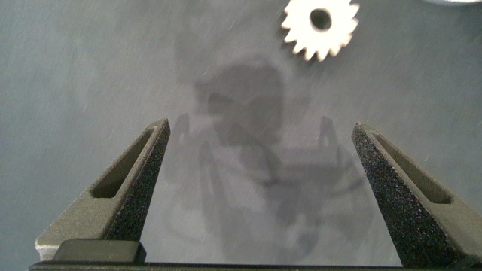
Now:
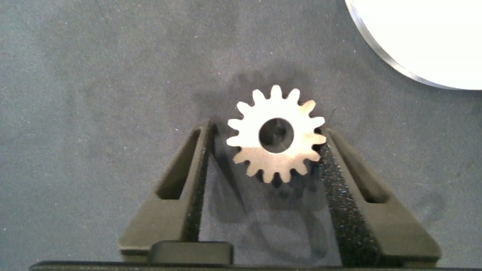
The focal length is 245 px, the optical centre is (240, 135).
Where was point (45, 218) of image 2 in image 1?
[118, 99]
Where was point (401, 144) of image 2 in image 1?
[404, 47]
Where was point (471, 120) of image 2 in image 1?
[458, 29]
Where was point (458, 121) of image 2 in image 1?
[448, 30]
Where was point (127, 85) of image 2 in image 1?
out of view
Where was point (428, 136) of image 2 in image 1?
[424, 42]
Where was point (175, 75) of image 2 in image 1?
out of view
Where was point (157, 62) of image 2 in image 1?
out of view
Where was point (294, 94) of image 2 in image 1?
out of view
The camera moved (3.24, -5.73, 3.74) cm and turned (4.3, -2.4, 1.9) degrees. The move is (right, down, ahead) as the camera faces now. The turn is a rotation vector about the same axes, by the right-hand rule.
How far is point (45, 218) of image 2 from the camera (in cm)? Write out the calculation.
In image 1: (118, 99)
Lens distortion: small
Corrected for the turn = (118, 99) rotated by (-4.3, 2.4, -1.9) degrees = (131, 122)
Shift in y = 122 - 218 = -96 px
Pixels from centre = 122 - 135 = -13 px
Depth = (focal length * move down - pixels from centre * move ahead) / shift = (245 * (-5.73) - (-13) * 3.74) / (-96) = (-1403.85 - (-48.62)) / (-96) = -1355.23 / (-96) = 14.1 cm
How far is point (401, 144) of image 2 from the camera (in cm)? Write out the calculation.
In image 1: (404, 47)
Lens distortion: small
Corrected for the turn = (404, 47) rotated by (-4.3, 2.4, -1.9) degrees = (412, 60)
Shift in y = 60 - 144 = -84 px
Pixels from centre = 60 - 135 = -75 px
Depth = (focal length * move down - pixels from centre * move ahead) / shift = (245 * (-5.73) - (-75) * 3.74) / (-84) = (-1403.85 - (-280.5)) / (-84) = -1123.35 / (-84) = 13.4 cm
